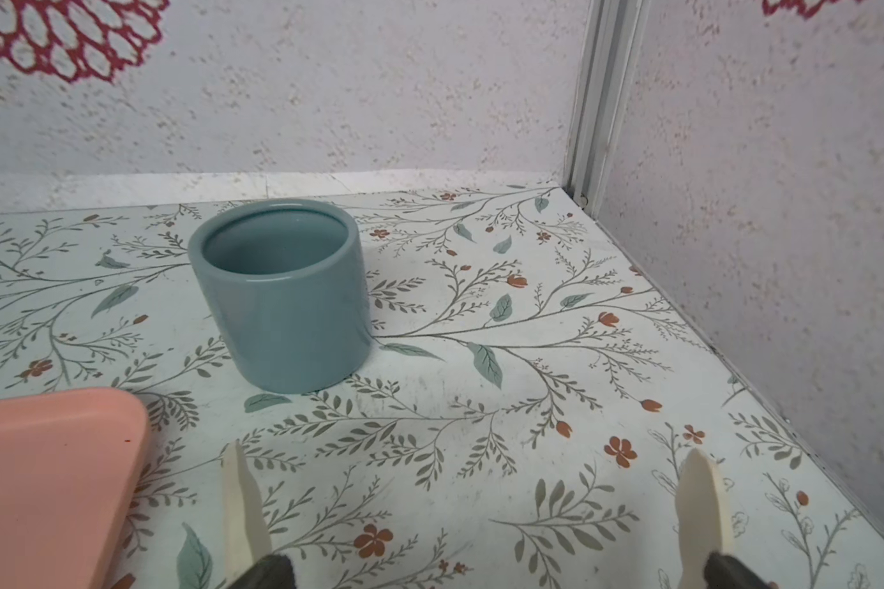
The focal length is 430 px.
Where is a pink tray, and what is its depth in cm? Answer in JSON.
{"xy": [14, 475], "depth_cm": 18.6}
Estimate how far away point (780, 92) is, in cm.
29.0
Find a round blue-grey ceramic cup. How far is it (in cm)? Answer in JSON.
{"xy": [307, 291], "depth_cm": 19.4}
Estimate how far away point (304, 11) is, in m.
0.362
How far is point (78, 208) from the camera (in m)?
0.386
